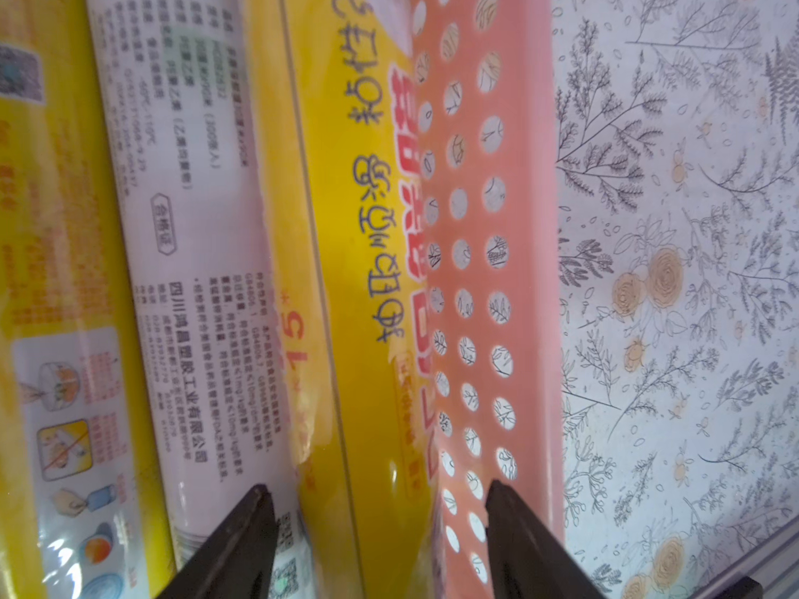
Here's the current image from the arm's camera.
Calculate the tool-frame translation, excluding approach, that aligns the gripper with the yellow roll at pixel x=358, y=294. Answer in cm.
left: 0.7, then up: 5.0
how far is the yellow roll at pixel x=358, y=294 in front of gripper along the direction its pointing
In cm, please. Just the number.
1.2
